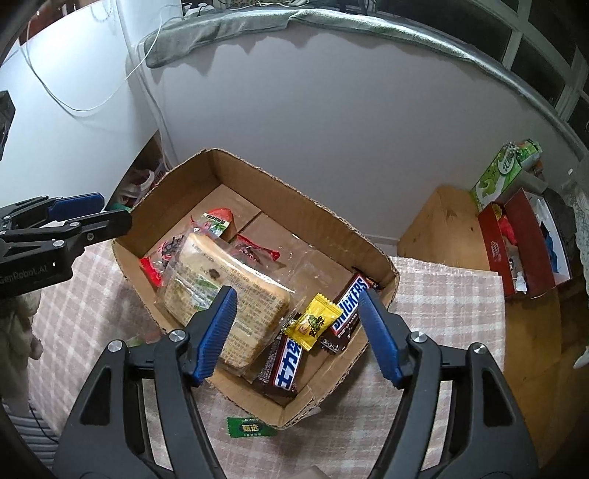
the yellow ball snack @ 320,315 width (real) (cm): 2.3
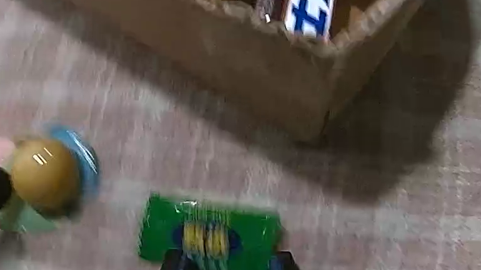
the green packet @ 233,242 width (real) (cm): 2.2
